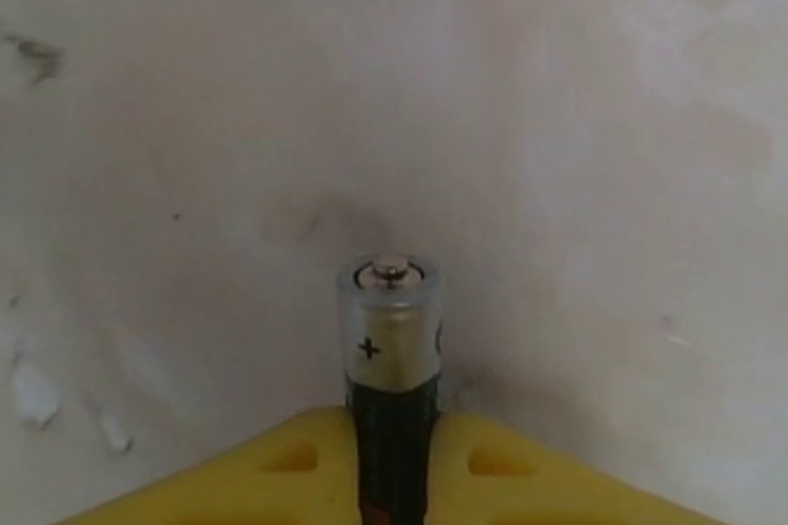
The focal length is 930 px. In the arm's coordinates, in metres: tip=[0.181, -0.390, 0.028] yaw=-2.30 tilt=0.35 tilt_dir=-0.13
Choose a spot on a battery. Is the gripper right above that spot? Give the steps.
Battery: at (394, 359)
Going straight down, the gripper lands at: (396, 465)
Error right in the picture ≈ 0.001 m
Error up in the picture ≈ 0.013 m
Picture right, in the arm's axes = (cos(yaw), sin(yaw)) = (cos(-2.30), sin(-2.30)) = (-0.666, -0.746)
Picture up, in the arm's axes = (-sin(yaw), cos(yaw)) = (0.746, -0.666)
Move = error right · picture right + error up · picture up = 0.001 · (-0.666, -0.746) + 0.013 · (0.746, -0.666) = (0.009, -0.009) m
New position = tip + move = (0.181, -0.390) + (0.009, -0.009) = (0.190, -0.399) m
Length of the move = √(0.009² + (-0.009)²) = 0.013 m
Lined up (within 0.02 m)? 0.013 < 0.02, so yes
